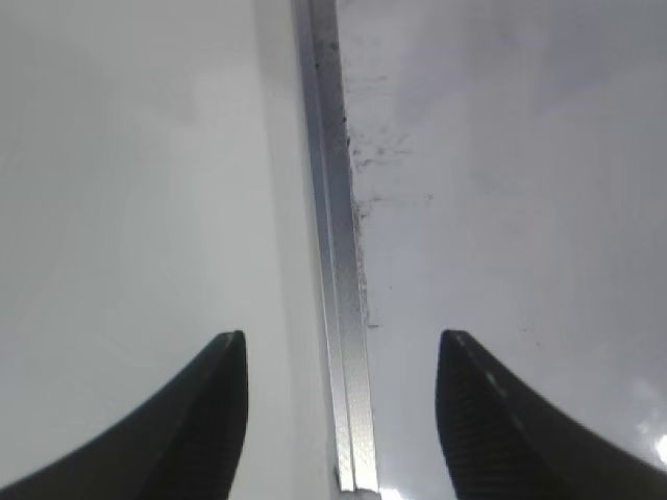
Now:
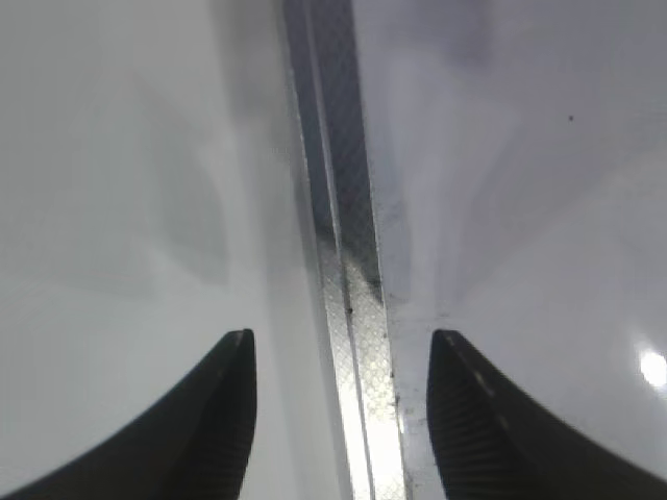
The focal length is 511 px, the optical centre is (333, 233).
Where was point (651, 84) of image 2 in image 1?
out of view
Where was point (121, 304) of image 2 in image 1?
[168, 64]
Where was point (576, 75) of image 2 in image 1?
out of view
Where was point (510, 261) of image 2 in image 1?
[431, 58]
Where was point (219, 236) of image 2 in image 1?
[235, 22]
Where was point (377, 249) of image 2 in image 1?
[340, 39]
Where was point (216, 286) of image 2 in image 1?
[231, 58]
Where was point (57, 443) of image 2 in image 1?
[115, 163]
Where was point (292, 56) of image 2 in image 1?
out of view
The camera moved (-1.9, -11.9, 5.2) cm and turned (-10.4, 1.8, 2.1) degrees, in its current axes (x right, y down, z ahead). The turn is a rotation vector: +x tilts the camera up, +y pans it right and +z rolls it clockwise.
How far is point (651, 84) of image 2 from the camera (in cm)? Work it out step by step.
Same point in image 1: out of view, so can't triangulate
Estimated depth ≈ 13.6 cm
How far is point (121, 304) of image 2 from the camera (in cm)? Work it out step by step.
Same point in image 1: (168, 64)
Lens distortion: small
Corrected for the turn = (168, 64) rotated by (10.4, -1.8, -2.1) degrees = (127, -42)
Disparity in y = -42 - 304 = -346 px
Pixels from centre = -42 - 233 = -275 px
Depth = (focal length × move down - pixels from centre × move ahead) / disparity = (511 × (-11.9) - (-275) × 5.2) / (-346) = (-6080.9 - (-1430)) / (-346) = -4650.9 / (-346) = 13.4 cm
